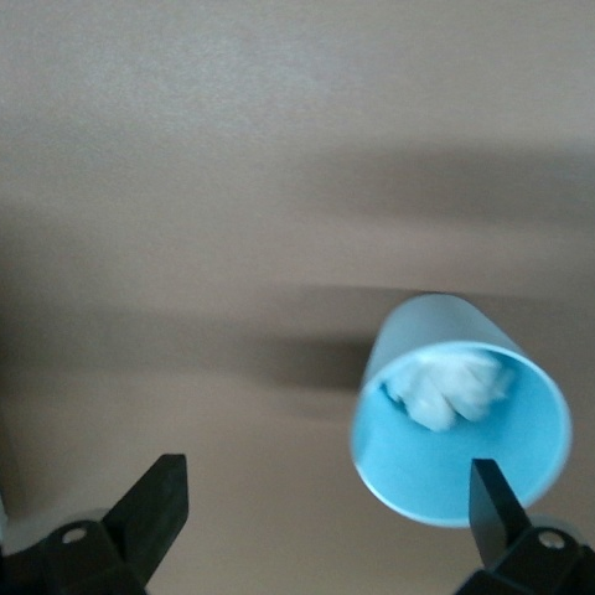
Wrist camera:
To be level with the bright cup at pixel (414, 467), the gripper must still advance 0.04 meters.
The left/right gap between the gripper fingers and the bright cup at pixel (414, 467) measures 0.03 meters to the right.
